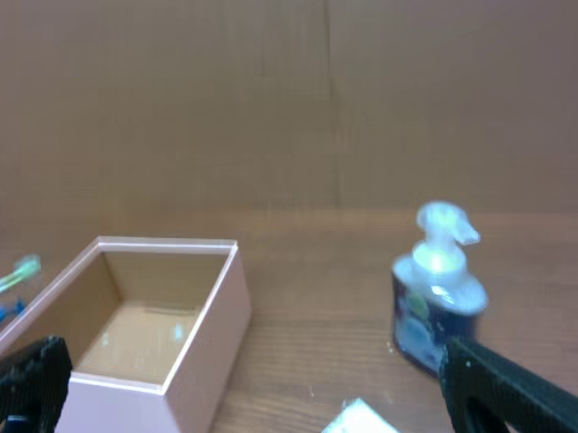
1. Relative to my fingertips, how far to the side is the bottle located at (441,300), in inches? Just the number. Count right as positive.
6.2
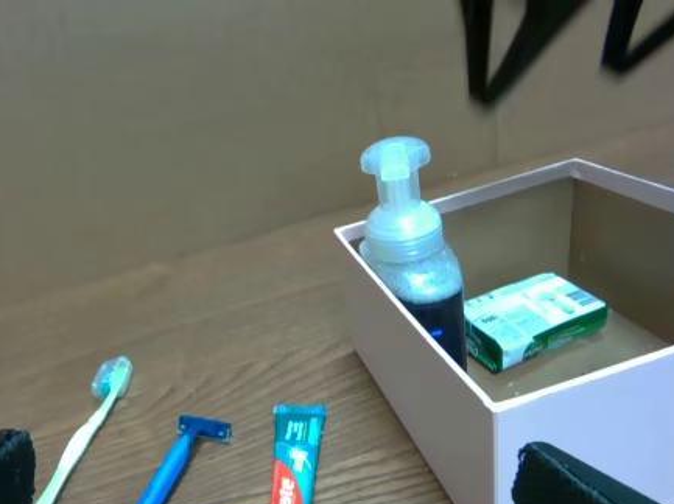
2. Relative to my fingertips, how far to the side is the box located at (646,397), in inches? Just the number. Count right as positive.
5.8
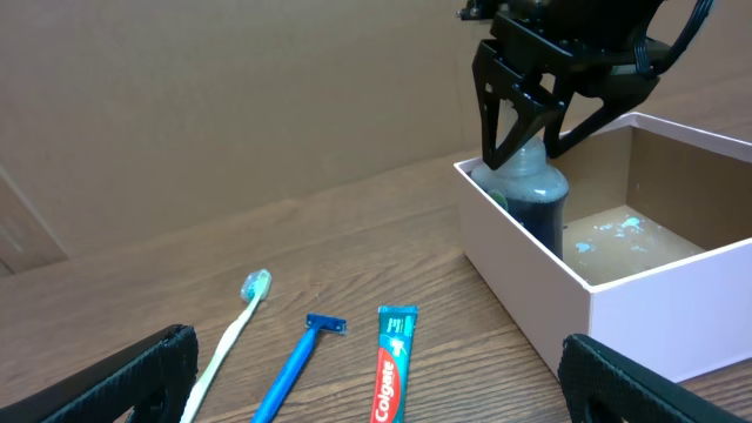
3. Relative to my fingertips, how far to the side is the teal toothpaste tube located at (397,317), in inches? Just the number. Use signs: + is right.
0.7
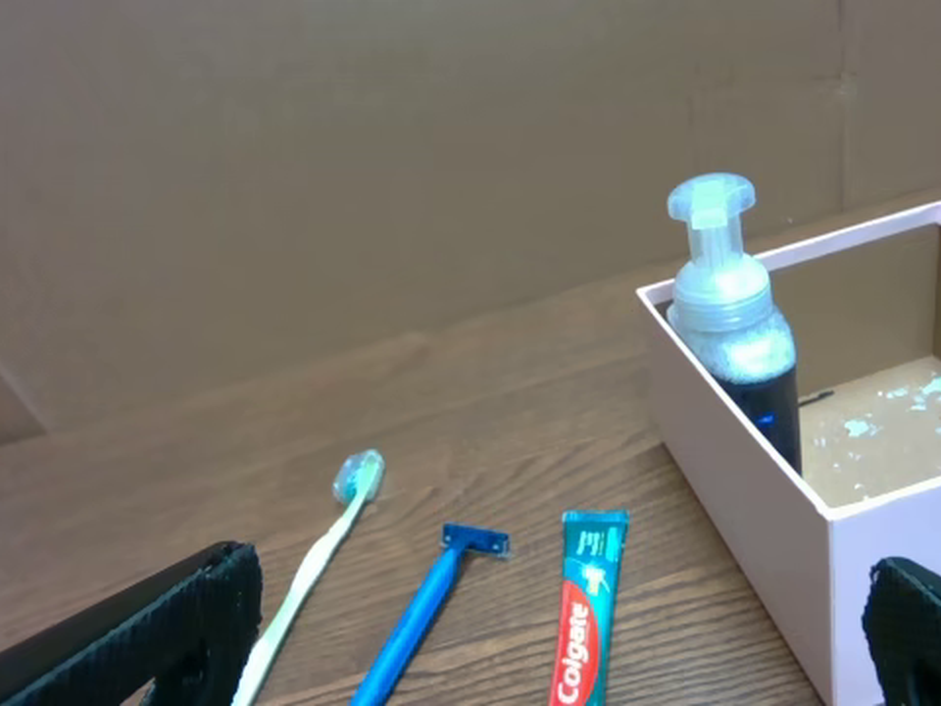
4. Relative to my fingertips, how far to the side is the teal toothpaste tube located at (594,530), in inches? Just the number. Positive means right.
0.7
